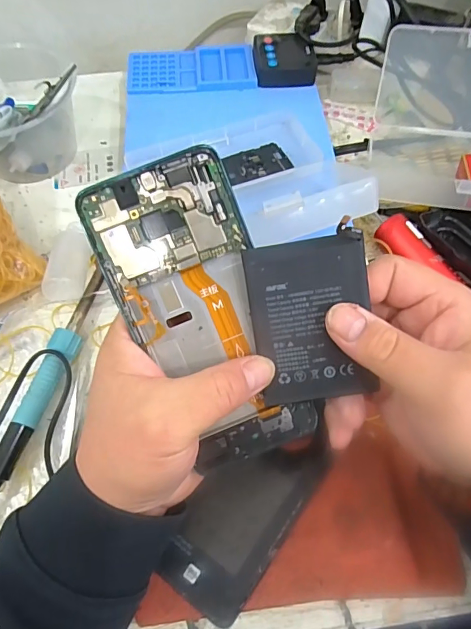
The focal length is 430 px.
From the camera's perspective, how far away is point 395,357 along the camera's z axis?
20.1 cm

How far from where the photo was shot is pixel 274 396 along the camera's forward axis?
0.235 metres

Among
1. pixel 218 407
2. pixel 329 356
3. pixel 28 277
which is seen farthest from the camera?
pixel 28 277

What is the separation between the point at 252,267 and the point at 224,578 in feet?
0.658

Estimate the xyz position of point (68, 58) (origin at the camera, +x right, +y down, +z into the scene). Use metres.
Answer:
(-0.240, -0.368, 0.623)

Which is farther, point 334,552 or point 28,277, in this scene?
point 28,277

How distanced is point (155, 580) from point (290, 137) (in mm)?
417

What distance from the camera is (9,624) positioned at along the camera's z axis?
21.2 centimetres

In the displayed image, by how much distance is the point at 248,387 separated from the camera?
0.218 m

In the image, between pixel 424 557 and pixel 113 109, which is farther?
pixel 113 109

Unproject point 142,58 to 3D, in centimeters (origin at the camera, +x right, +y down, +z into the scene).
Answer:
(-11.1, -30.6, 51.9)

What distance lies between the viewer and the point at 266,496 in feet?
0.972

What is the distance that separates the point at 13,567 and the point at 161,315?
14.7cm

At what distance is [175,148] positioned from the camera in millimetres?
453

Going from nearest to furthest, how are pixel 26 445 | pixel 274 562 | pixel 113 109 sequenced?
pixel 274 562, pixel 26 445, pixel 113 109

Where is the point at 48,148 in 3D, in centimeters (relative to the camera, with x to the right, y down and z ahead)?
(-20.4, -18.1, 47.3)

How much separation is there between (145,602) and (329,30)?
0.631 meters

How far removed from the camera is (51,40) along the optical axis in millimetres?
606

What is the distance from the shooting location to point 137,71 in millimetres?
509

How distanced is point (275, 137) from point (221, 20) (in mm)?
291

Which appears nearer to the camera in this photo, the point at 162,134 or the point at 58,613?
the point at 58,613

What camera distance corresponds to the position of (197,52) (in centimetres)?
52.5

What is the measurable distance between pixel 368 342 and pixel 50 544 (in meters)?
0.188
